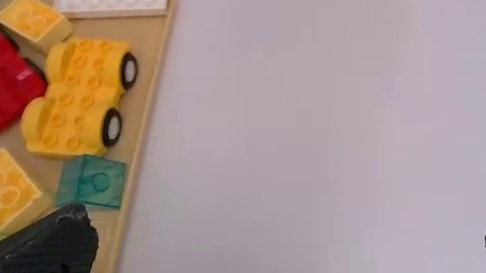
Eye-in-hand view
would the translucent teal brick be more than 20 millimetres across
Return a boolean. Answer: true
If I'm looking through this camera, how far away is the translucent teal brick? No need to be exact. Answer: 273 millimetres
